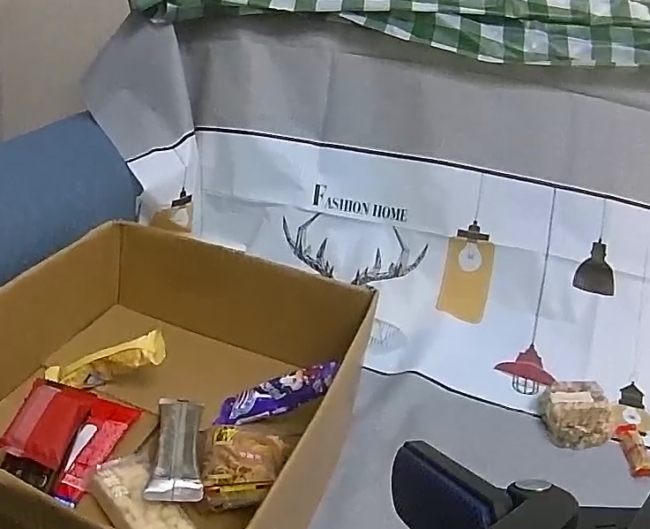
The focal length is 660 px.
The point at (386, 154) further away than the point at (440, 501)? Yes.
nearer the camera? the point at (555, 378) or the point at (240, 110) The point at (555, 378).
what is distance of the point at (537, 195) to the camera 808 mm.
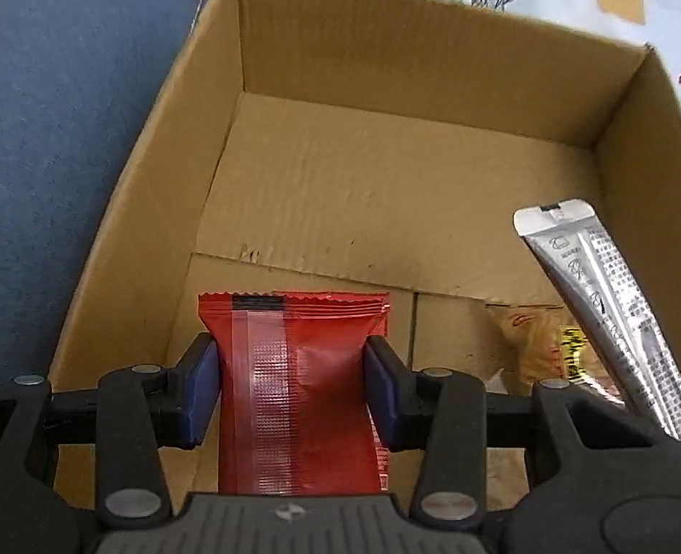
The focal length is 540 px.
The point at (57, 17) further away than the point at (18, 348)? Yes.
nearer the camera? the point at (661, 79) or the point at (515, 430) The point at (515, 430).
what is distance of the point at (298, 45) to the camera 322 mm.
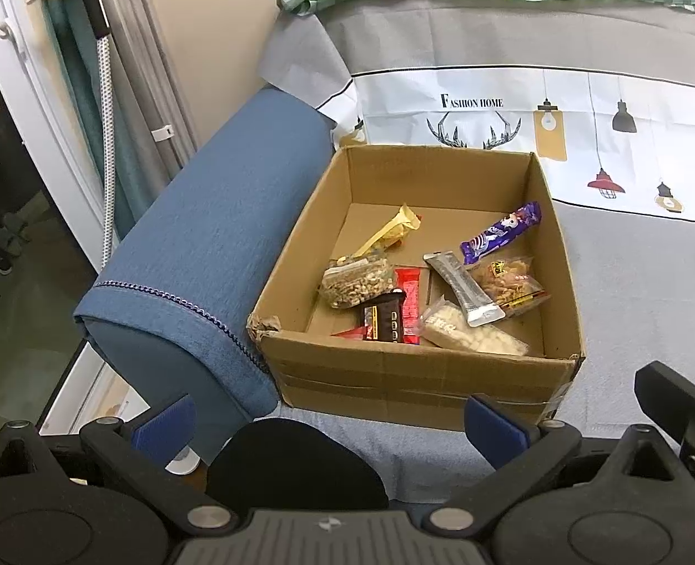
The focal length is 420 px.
The point at (104, 357) further away than the point at (190, 130)? No.
nearer the camera? the point at (92, 468) or the point at (72, 189) The point at (92, 468).
what is distance of the point at (473, 476) to the camera 361 mm.
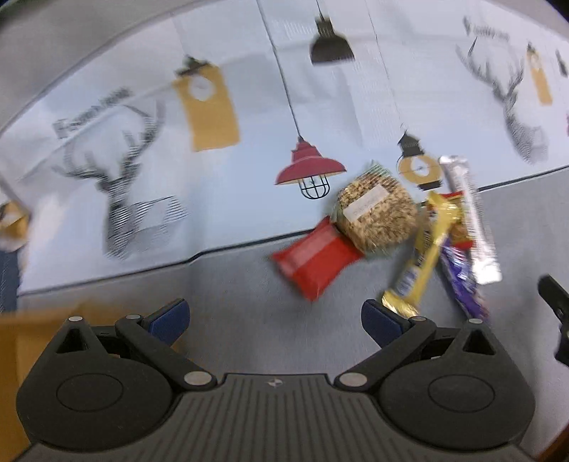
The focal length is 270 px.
The point at (435, 235) further away than the point at (264, 170)? No.
nearer the camera? the point at (359, 402) or the point at (317, 361) The point at (359, 402).
what is distance of the point at (347, 93) to the camera 277 mm.
